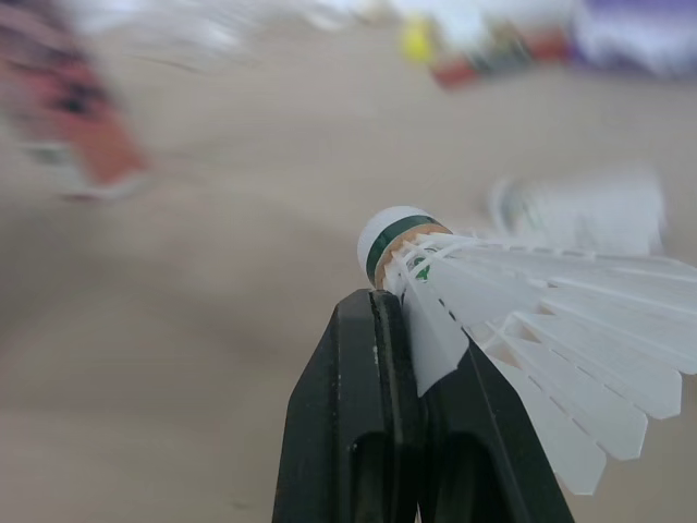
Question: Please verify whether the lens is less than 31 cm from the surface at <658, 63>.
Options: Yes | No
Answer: No

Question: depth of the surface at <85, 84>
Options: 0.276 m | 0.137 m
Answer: 0.276 m

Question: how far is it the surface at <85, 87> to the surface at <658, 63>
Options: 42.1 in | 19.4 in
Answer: 19.4 in

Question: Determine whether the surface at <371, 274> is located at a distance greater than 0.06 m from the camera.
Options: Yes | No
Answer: Yes

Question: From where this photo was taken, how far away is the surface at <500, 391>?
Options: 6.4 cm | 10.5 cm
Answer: 6.4 cm

